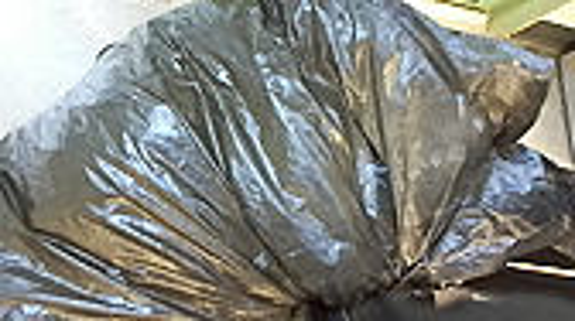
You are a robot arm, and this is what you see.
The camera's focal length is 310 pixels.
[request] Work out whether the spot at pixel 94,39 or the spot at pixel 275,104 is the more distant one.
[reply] Probably the spot at pixel 94,39.
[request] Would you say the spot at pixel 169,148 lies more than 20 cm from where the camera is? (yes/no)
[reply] No.
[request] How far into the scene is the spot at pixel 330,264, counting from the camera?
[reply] 11.7 cm, roughly.
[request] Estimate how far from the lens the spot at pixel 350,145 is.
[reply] Roughly 12.8 cm.
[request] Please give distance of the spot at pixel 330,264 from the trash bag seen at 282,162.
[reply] approx 4.3 cm
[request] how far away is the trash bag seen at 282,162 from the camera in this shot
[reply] Close to 12.2 cm.
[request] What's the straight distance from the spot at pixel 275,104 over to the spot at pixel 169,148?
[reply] 4.6 cm or so.
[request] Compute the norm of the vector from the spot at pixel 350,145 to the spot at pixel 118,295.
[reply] Around 10.8 cm, point to point.
